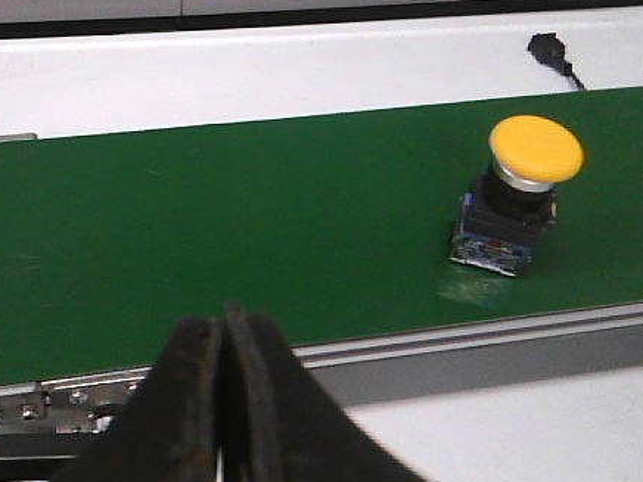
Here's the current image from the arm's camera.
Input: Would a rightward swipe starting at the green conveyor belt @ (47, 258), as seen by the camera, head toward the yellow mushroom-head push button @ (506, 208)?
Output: yes
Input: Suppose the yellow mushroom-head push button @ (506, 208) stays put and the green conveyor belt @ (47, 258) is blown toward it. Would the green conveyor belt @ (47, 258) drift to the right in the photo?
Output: yes
